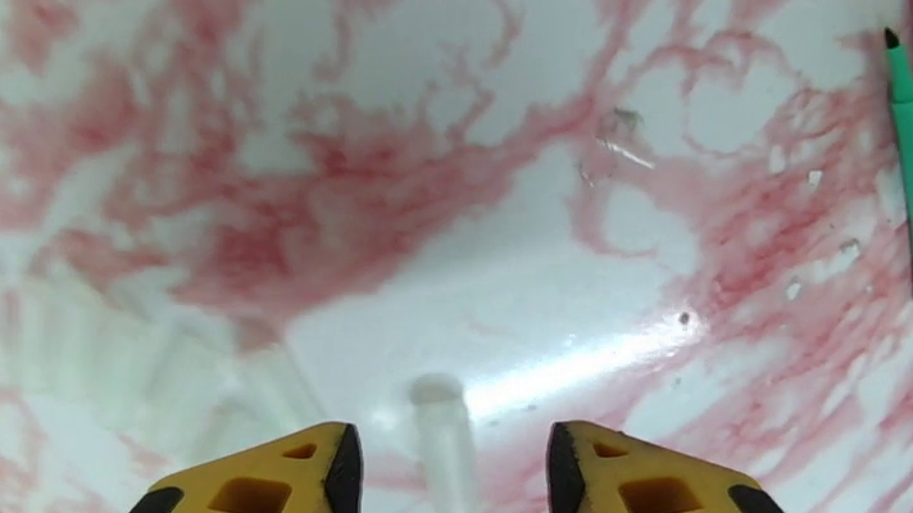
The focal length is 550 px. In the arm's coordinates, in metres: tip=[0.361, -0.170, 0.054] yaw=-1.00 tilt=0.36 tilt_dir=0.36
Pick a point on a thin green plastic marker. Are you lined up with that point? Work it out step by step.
Thin green plastic marker: at (909, 113)
Spot straight below the gripper: (448, 339)
Gap right in the image ≈ 0.162 m
Gap up in the image ≈ 0.066 m
Image right, in the arm's axes = (cos(yaw), sin(yaw)) = (cos(-1.00), sin(-1.00)) = (0.540, -0.841)
Image up, in the arm's axes = (-sin(yaw), cos(yaw)) = (0.841, 0.540)
Move = gap right × image right + gap up × image up = 0.162 × (0.540, -0.841) + 0.066 × (0.841, 0.540) = (0.143, -0.101) m
New position = tip + move = (0.361, -0.170) + (0.143, -0.101) = (0.504, -0.271) m
Length of the move = √(0.143² + (-0.101)²) = 0.175 m
Lined up (within 0.02 m)? 0.175 ≥ 0.02, so no
